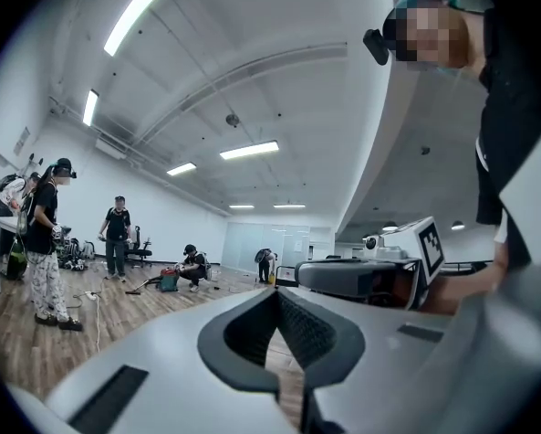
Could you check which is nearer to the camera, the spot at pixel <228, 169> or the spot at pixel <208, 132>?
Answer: spot at pixel <208, 132>
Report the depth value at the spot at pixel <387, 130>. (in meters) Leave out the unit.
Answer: 0.9
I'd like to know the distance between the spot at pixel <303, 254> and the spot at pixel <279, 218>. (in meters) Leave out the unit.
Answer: 2.0
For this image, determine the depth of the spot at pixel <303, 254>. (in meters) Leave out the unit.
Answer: 5.6
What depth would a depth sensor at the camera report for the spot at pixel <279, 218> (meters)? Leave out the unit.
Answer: 6.5
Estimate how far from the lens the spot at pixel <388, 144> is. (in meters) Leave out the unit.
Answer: 1.0
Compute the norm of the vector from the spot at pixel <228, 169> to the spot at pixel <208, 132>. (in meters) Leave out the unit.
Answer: 1.6
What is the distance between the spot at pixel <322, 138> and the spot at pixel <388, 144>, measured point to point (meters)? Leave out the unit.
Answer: 2.2
